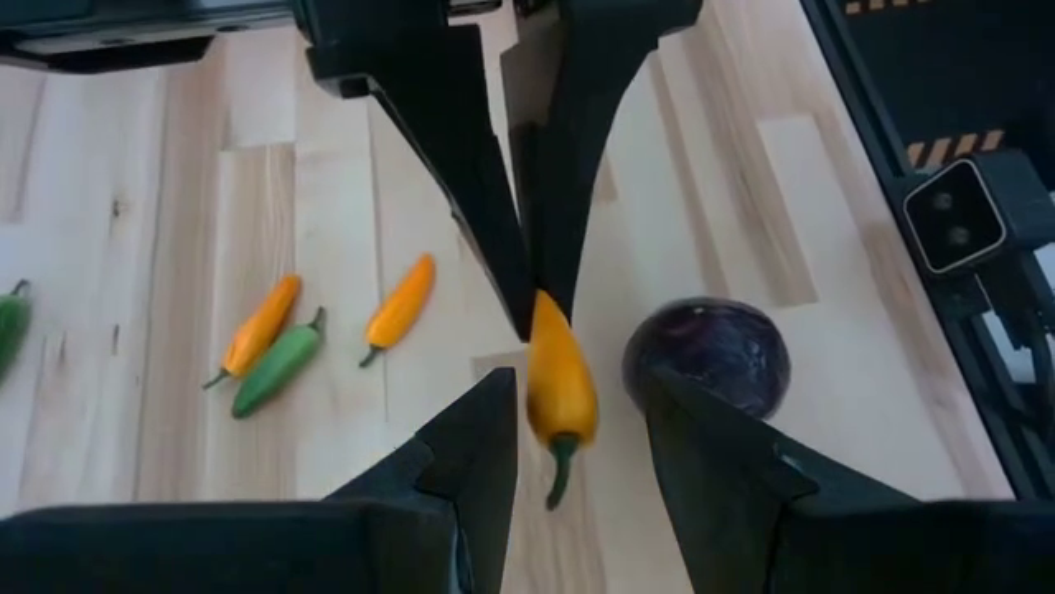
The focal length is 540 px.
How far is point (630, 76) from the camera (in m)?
0.109
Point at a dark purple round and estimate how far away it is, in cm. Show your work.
Location: (709, 337)
Edge pixels: (627, 349), (788, 362)
Size in pixels = sqrt((788 - 627)^2 + (362 - 349)^2) = 162 px
Actual size: about 6.3 cm
Distance = focal length * actual size / size in pixels = 540 * 6.3 / 162 = 21.0 cm
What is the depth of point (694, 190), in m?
0.291
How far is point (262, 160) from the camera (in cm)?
30.5
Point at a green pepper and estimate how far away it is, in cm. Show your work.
Location: (299, 344)
Edge pixels: (233, 416), (324, 316)
Size in pixels = sqrt((324 - 233)^2 + (416 - 316)^2) = 135 px
Actual size: about 6.2 cm
Distance = focal length * actual size / size in pixels = 540 * 6.2 / 135 = 24.8 cm
